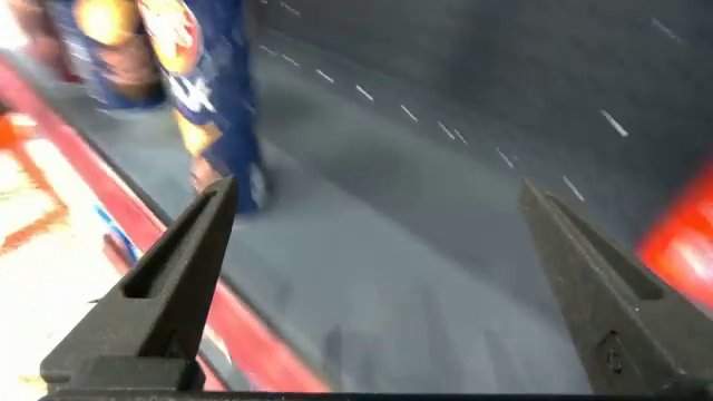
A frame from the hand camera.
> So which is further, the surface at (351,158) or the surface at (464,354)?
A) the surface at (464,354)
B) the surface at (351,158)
B)
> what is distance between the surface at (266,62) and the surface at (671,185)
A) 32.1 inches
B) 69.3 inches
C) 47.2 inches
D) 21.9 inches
D)
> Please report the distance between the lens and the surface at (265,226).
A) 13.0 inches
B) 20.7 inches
A)
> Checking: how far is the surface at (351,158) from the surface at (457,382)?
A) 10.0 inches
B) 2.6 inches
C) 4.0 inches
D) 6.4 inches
A)
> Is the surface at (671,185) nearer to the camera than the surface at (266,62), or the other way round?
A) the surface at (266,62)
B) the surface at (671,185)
B)
